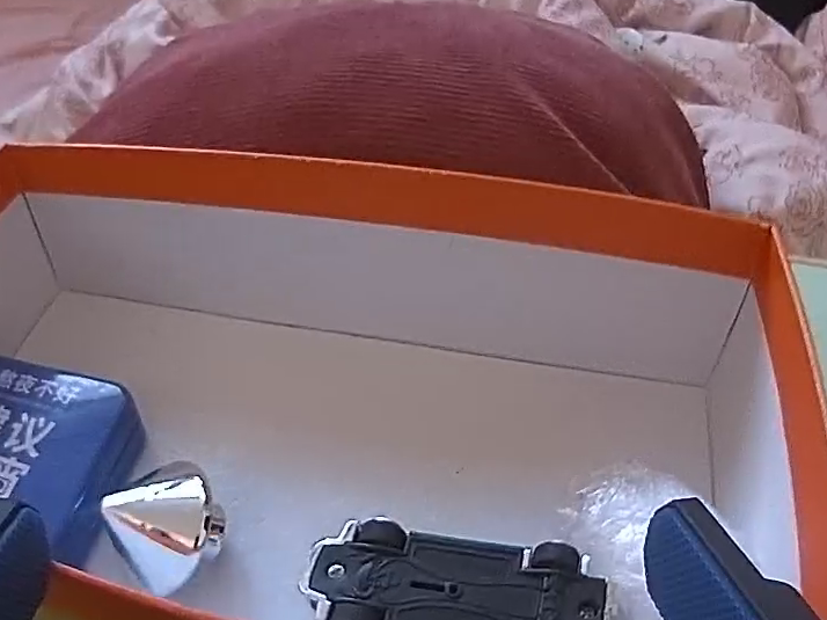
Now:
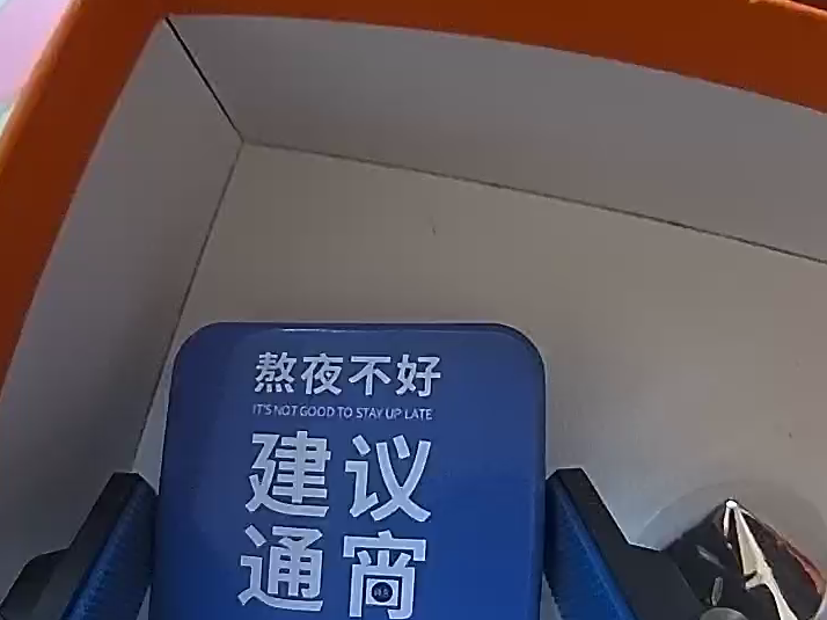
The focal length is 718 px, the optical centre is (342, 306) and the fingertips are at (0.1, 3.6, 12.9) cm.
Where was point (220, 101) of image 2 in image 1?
[50, 257]
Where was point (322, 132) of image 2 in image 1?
[111, 281]
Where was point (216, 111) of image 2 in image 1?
[45, 264]
